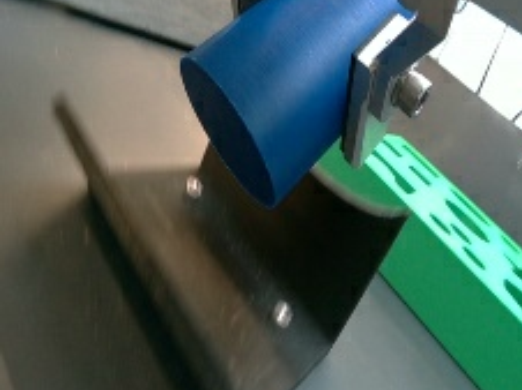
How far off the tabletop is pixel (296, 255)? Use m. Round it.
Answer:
0.02
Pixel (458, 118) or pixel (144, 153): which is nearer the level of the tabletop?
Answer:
pixel (144, 153)
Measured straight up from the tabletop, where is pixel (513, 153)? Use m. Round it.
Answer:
0.12
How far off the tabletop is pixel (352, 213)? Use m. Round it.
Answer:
0.06
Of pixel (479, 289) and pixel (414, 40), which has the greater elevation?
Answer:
pixel (414, 40)
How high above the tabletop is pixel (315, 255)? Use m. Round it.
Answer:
0.03
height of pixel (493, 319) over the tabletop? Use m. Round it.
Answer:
0.04
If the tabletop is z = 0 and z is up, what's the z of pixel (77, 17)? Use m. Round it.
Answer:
0.00
